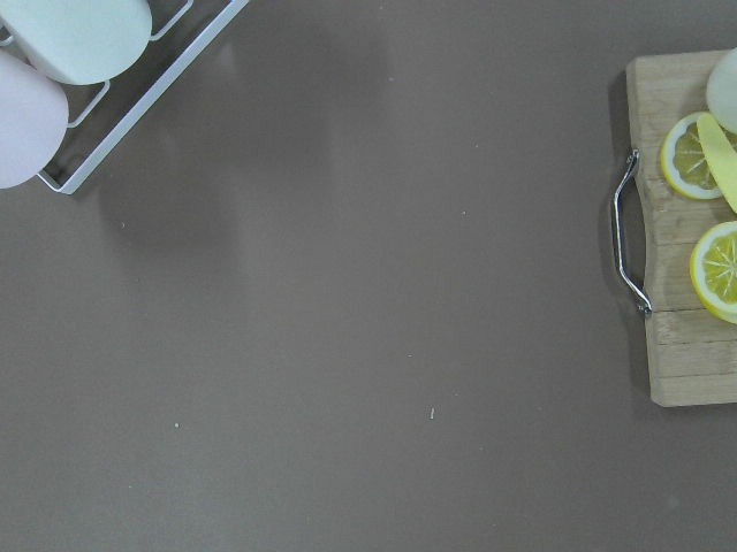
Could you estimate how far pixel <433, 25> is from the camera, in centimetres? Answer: Approximately 38.6 cm
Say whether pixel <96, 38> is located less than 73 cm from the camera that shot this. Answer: Yes
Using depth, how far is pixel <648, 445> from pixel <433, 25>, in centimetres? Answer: Approximately 33.6 cm
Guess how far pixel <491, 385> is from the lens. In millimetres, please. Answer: Approximately 383 mm
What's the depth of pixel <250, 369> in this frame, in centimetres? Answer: Approximately 39.3 cm
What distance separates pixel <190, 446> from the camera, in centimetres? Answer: Approximately 39.5 cm
